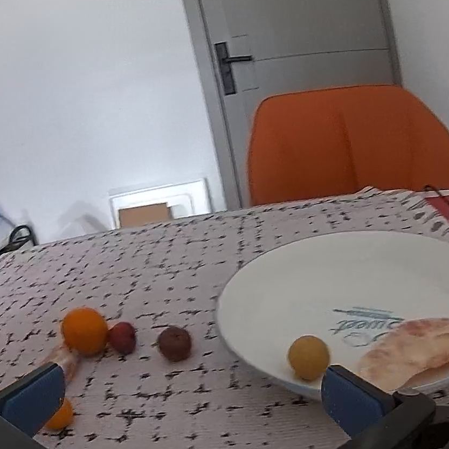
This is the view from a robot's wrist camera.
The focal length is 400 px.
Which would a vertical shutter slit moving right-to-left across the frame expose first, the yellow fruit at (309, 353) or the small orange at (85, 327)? the yellow fruit
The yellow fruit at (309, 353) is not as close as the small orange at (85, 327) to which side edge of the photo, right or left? left
